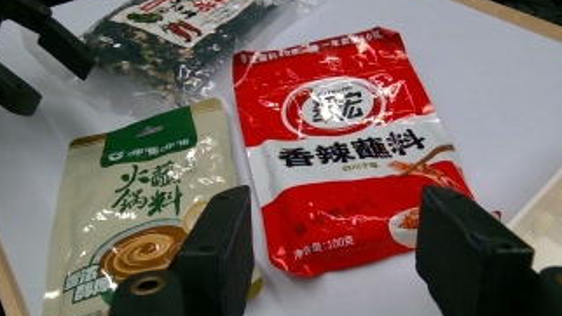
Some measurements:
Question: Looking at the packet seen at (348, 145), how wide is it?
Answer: 151 mm

